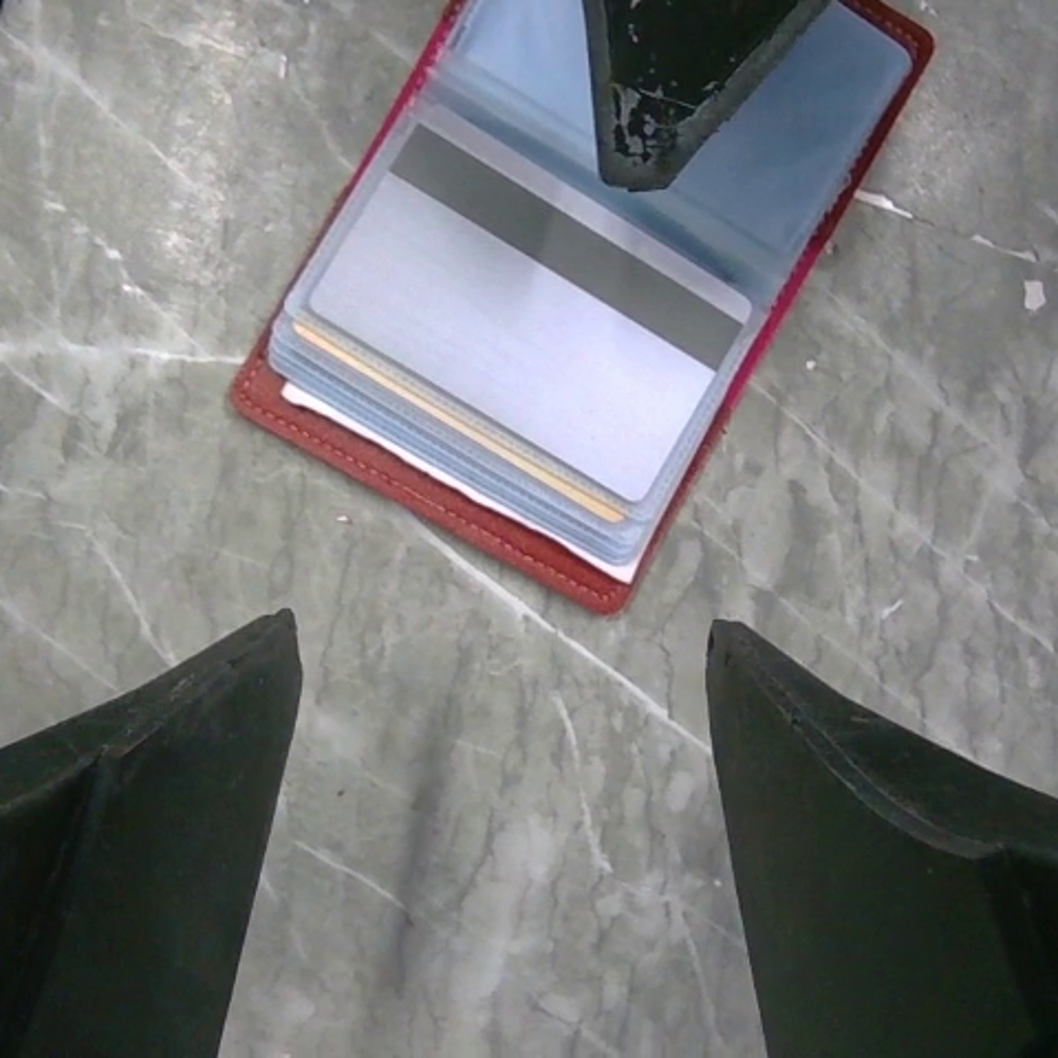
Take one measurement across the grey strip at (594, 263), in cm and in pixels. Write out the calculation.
True size ~ 8.5 cm
Edge pixels: (405, 147), (729, 347)
Apparent size = sqrt((729 - 405)**2 + (347 - 147)**2) = 381 px
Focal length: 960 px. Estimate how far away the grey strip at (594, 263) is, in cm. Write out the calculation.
Distance = focal length * true size / apparent size = 960 * 8.5 / 381 = 21.4 cm
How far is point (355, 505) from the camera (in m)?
0.23
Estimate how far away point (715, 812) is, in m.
0.24
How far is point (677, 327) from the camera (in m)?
0.22
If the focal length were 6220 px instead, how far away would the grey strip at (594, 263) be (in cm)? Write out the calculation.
Distance = focal length * true size / apparent size = 6220 * 8.5 / 381 = 138.8 cm
